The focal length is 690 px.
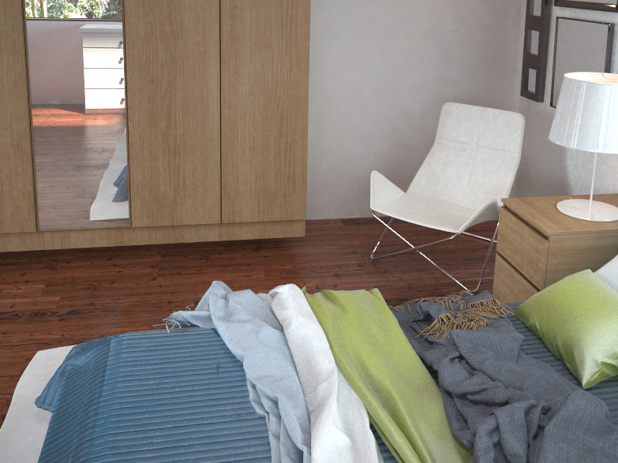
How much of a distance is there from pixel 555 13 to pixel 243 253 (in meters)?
2.18

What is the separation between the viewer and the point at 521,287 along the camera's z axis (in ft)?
9.80

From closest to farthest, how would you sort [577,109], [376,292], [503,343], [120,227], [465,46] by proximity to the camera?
[503,343], [376,292], [577,109], [120,227], [465,46]

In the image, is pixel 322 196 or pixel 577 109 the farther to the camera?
pixel 322 196

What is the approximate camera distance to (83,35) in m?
3.15

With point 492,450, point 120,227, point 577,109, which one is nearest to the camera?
point 492,450

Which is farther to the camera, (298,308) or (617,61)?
(617,61)

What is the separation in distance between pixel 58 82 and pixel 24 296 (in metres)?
1.00

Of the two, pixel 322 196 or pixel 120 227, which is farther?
pixel 322 196

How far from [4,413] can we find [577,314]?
1.93 metres

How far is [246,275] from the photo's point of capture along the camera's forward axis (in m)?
3.55

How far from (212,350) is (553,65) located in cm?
249

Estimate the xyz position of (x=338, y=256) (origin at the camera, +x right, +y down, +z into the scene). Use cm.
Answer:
(16, 13, 378)

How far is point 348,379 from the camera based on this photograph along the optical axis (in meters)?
2.03

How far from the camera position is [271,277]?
11.6 ft

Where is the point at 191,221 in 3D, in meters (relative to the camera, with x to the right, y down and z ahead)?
(-0.59, -0.06, 3.55)

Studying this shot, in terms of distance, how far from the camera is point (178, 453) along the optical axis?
1858 mm

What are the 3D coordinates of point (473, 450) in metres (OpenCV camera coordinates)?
(0.37, 0.49, 1.63)

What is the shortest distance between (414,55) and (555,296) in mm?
2120

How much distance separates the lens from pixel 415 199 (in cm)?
379

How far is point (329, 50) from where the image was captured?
3.94 m

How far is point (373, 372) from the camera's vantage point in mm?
2057

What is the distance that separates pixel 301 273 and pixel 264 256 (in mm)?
285
